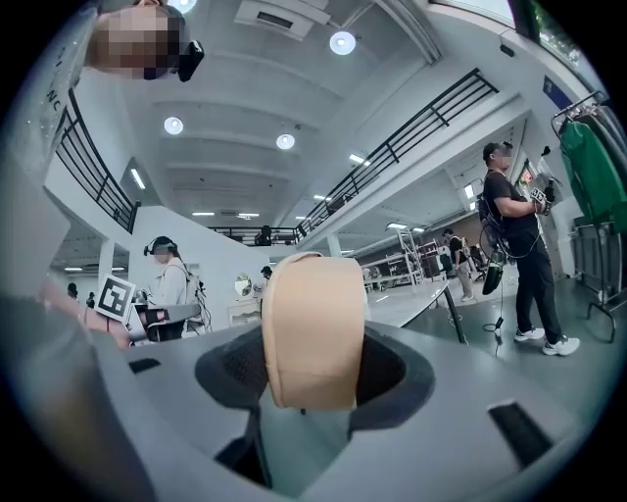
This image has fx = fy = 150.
### Work out how far the spot at pixel <206, 150> is from the camera's viewpoint. Answer in m. No need to be exact.
About 4.1 m.

### Give the depth of the spot at pixel <354, 215> relative to the camera. Answer in m. No need to be exact.
About 3.6 m.

### Relative to the camera, is the spot at pixel <428, 280> nearer than the spot at pixel <266, 181>?
Yes.

### So how far is the spot at pixel <428, 280> from the spot at pixel <194, 211> (m)? No need to be exact.
About 10.3 m.

### Between the spot at pixel <244, 280> and the spot at pixel <401, 129>, which is at greater depth?
The spot at pixel <244, 280>.

### Distance of the spot at pixel <194, 211> from the lens (m)? No need to be exact.
About 6.8 m.

### Say how far the spot at pixel <354, 215> is from the spot at pixel <206, 150>. Answer in m. No need to be exact.
About 5.7 m.

